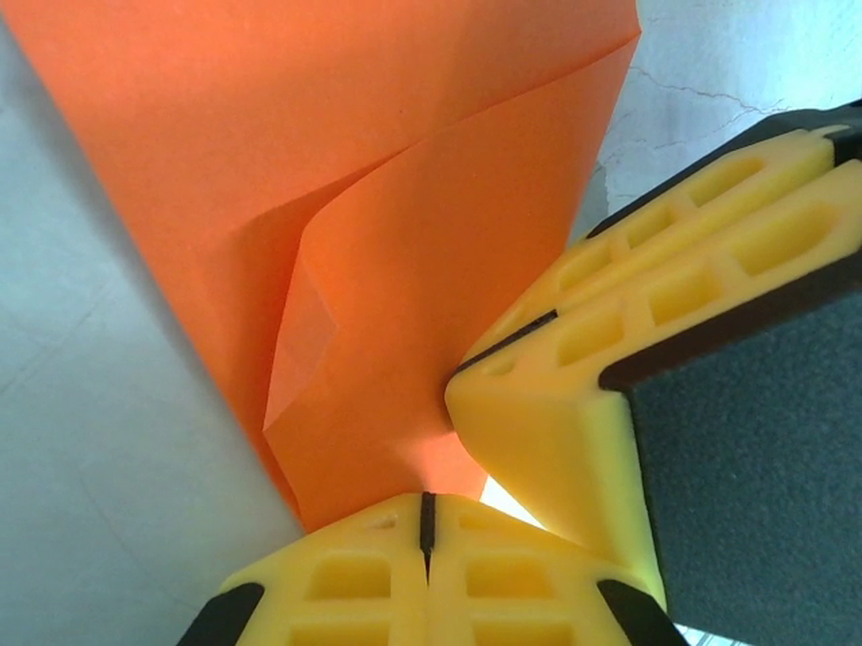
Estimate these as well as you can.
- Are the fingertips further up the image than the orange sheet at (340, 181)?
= no
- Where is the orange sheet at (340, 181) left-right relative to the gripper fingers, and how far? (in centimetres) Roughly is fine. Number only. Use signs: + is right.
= -1
